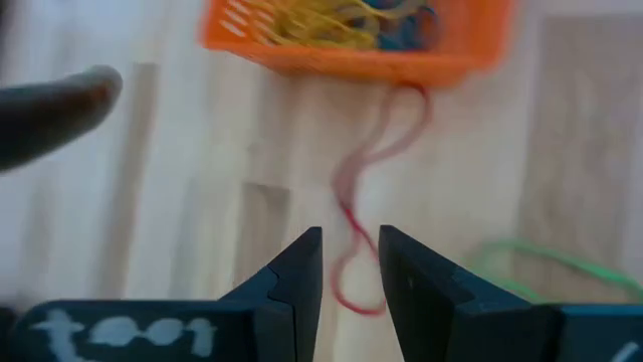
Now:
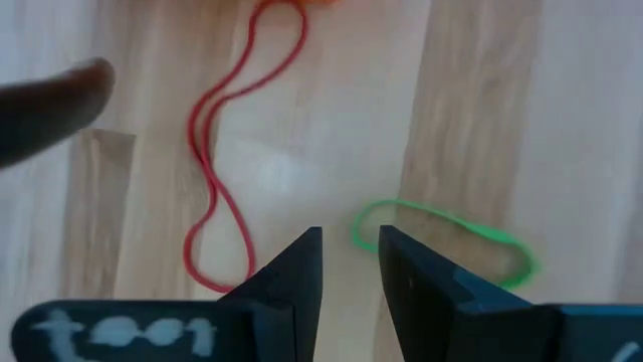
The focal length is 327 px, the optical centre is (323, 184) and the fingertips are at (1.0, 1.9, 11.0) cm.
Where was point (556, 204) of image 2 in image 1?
out of view
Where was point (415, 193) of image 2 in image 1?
[528, 236]
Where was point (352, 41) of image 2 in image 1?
[468, 117]
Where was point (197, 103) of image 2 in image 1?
[341, 164]
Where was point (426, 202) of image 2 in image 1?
[539, 244]
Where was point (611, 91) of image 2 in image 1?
out of view
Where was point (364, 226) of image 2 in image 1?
[484, 264]
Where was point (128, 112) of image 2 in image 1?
[286, 173]
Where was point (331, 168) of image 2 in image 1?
[452, 215]
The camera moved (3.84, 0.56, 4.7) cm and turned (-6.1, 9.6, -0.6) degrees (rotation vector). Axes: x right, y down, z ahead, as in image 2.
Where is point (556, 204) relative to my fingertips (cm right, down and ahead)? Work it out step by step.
In image 1: out of view, so can't triangulate
Estimated depth ≈ 13.4 cm
Right of the camera ≈ 9.7 cm
Down from the camera ≈ 0.8 cm
Offset = (right, down, depth) - fingertips = (9.7, 0.8, 13.4) - (1.0, 1.9, 11.0) = (8.7, -1.1, 2.4) cm
Between the fingers? no
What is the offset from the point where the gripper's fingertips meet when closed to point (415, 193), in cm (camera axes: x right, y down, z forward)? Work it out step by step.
In image 1: (528, 236)
Lens distortion: too large to triangulate
Estimated depth ≈ 14.3 cm
Right of the camera = (x - centre x) · depth / focal length = (415 - 323) · 14.3 / 327 = 4.0 cm
Down from the camera = (y - centre y) · depth / focal length = (193 - 184) · 14.3 / 327 = 0.4 cm
Offset = (right, down, depth) - fingertips = (4.0, 0.4, 14.3) - (1.0, 1.9, 11.0) = (3.0, -1.5, 3.3) cm
Between the fingers? no
